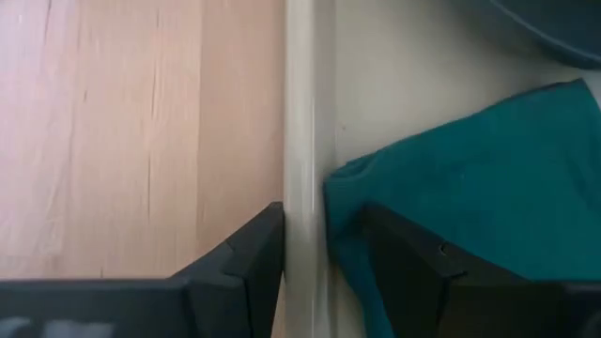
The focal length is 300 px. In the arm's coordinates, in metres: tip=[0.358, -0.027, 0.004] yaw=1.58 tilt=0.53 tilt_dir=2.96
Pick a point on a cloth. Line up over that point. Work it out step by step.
Cloth: pixel (491, 178)
Going straight down, the gripper lands at: (328, 218)
Gap right in the image ≈ 0.063 m
Gap up in the image ≈ 0.014 m
Image right, in the arm's axes = (cos(yaw), sin(yaw)) = (cos(1.58), sin(1.58)) = (-0.009, 1.000)
Image up, in the arm's axes = (-sin(yaw), cos(yaw)) = (-1.000, -0.009)
Move = gap right × image right + gap up × image up = 0.063 × (-0.009, 1.000) + 0.014 × (-1.000, -0.009) = (-0.015, 0.063) m
New position = tip + move = (0.358, -0.027) + (-0.015, 0.063) = (0.343, 0.036) m
Distance to move = √((-0.015)² + 0.063²) = 0.065 m
Already lined up (within 0.02 m)? 0.065 ≥ 0.02, so no
